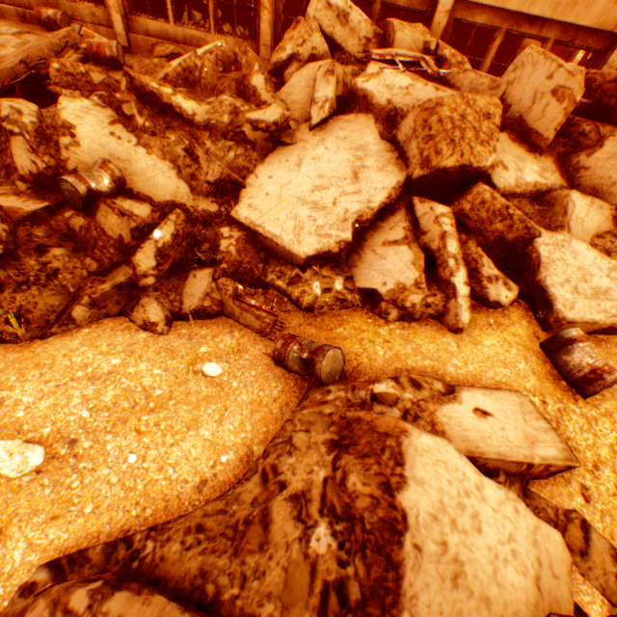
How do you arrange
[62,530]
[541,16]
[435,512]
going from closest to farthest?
1. [435,512]
2. [62,530]
3. [541,16]

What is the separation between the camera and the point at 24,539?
284 centimetres

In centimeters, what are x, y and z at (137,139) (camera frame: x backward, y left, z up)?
(-587, 325, 322)

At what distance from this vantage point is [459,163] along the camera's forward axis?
543 centimetres

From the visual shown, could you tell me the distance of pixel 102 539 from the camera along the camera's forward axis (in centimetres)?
299

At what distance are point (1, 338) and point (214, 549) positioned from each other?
4224mm

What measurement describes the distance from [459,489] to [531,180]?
6.36 meters

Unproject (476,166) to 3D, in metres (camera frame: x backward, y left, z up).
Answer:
(-5.50, -3.00, 2.53)

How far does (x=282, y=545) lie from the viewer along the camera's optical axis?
102 inches

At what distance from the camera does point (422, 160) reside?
18.3 feet

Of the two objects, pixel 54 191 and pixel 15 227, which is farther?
pixel 54 191

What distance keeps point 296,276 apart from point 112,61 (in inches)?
386

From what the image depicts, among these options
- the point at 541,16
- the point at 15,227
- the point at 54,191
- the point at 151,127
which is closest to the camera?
the point at 15,227

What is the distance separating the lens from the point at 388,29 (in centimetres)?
814

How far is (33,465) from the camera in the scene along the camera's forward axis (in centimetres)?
324

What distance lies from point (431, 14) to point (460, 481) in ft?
38.7

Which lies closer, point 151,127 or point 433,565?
point 433,565

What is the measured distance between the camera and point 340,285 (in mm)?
5238

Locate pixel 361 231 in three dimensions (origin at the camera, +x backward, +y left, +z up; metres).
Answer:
(-5.73, -0.98, 1.42)

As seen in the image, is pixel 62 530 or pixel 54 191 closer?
pixel 62 530

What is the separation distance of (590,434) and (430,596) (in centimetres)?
332

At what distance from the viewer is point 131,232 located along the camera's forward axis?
520cm

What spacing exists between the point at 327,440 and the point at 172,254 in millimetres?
3842
